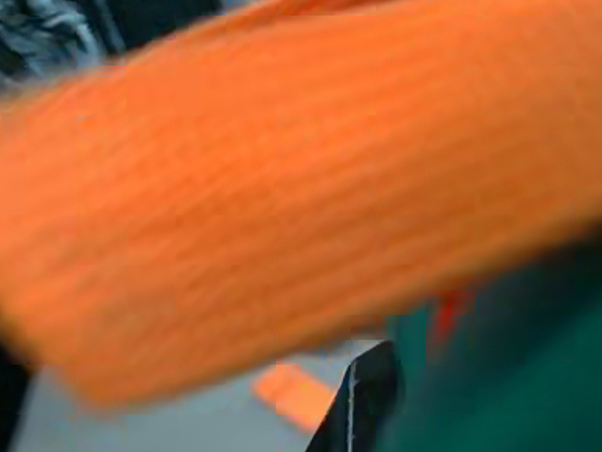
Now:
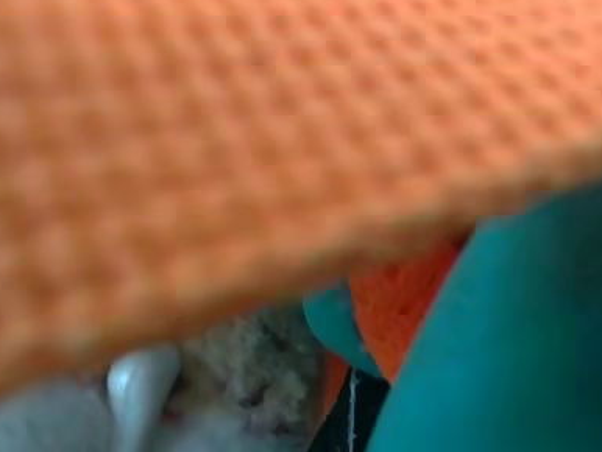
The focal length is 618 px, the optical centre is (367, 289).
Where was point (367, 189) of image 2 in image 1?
moved
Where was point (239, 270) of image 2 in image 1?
moved
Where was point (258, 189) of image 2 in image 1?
moved
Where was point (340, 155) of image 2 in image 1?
moved
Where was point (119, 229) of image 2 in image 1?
moved
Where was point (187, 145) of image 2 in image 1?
moved
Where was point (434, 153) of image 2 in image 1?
moved
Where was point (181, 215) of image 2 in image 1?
moved
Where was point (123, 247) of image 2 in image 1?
moved
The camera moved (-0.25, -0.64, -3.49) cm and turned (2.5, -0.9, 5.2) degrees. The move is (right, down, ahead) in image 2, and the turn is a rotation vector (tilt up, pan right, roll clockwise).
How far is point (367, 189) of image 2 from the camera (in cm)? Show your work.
In image 1: it moved, so can't triangulate
Depth ≈ 5.0 cm
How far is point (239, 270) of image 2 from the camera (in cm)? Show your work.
In image 1: it moved, so can't triangulate
Depth ≈ 4.7 cm
